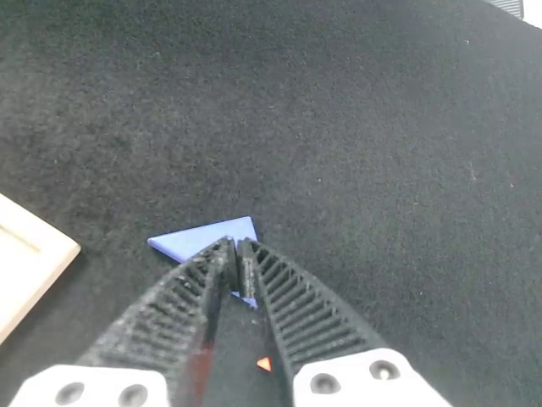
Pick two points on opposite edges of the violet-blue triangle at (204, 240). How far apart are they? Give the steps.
Physical span: about 4.4 cm
Endpoints: (158, 251), (254, 230)
Apparent span = sqrt((254 - 158)^2 + (251 - 230)^2) = 98 px
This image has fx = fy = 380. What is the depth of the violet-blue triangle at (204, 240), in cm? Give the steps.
Depth = focal length * physical span / apparent span = 380 * 4.4 / 98 = 17.1 cm
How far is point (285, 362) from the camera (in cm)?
8.4
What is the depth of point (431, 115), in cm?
24.4
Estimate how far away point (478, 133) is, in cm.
24.7
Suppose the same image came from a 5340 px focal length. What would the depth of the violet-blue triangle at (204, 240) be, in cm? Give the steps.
Depth = focal length * physical span / apparent span = 5340 * 4.4 / 98 = 239.8 cm
